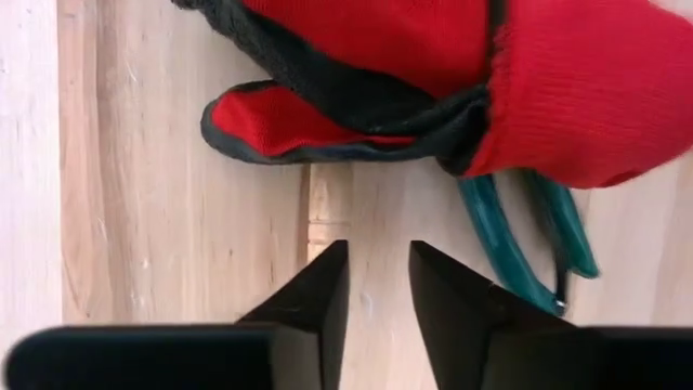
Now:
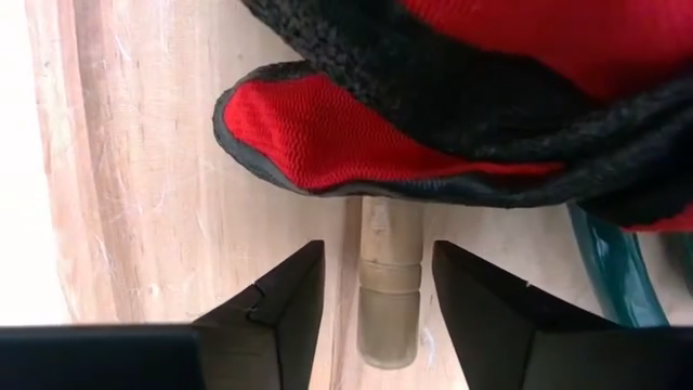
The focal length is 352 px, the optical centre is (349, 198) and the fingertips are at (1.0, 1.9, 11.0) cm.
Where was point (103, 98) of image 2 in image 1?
[114, 108]
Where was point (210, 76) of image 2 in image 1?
[198, 93]
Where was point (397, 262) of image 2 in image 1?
[333, 218]
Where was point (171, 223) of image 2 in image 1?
[162, 207]
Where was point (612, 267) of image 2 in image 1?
[492, 227]
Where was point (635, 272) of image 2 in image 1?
[504, 229]
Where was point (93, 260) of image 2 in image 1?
[94, 239]
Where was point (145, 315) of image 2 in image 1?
[135, 286]
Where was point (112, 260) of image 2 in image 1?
[110, 238]
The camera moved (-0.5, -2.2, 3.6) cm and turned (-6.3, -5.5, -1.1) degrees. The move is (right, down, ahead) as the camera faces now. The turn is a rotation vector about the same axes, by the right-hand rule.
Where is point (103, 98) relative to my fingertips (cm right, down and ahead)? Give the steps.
In image 1: (114, 108)
Lens distortion: small
With the camera's turn undone = (114, 108) rotated by (6.3, 5.5, 1.1) degrees = (155, 68)
Parallax in x = 155 - 103 = 52 px
Pixels from centre = 155 - 349 = -194 px
Depth = (focal length * move right - pixels from centre * move ahead) / parallax = (352 * (-0.5) - (-194) * 3.6) / 52 = (-176 - (-698.4)) / 52 = 522.4 / 52 = 10.0 cm
Right of the camera = (x - centre x) * depth / focal length = (103 - 349) * 10.0 / 352 = -7.0 cm
Down from the camera = (y - centre y) * depth / focal length = (98 - 198) * 10.0 / 352 = -2.8 cm
From the fingertips = (right, down, depth) - fingertips = (-7.0, -2.8, 10.0) - (1.0, 1.9, 11.0) = (-8.0, -4.7, -1.0) cm
Is that point where the fingertips would close? no
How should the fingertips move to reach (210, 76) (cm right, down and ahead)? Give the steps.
In image 1: (198, 93)
Lens distortion: small
With the camera's turn undone = (198, 93) rotated by (6.3, 5.5, 1.1) degrees = (234, 51)
Parallax in y = 51 - 76 = -25 px
Pixels from centre = 51 - 198 = -147 px
Depth = (focal length * move down - pixels from centre * move ahead) / parallax = (352 * (-2.2) - (-147) * 3.6) / (-25) = (-774.4 - (-529.2)) / (-25) = -245.2 / (-25) = 9.8 cm
Right of the camera = (x - centre x) * depth / focal length = (210 - 349) * 9.8 / 352 = -3.9 cm
Down from the camera = (y - centre y) * depth / focal length = (76 - 198) * 9.8 / 352 = -3.4 cm
From the fingertips = (right, down, depth) - fingertips = (-3.9, -3.4, 9.8) - (1.0, 1.9, 11.0) = (-4.9, -5.3, -1.2) cm
Is that point where the fingertips would close? no
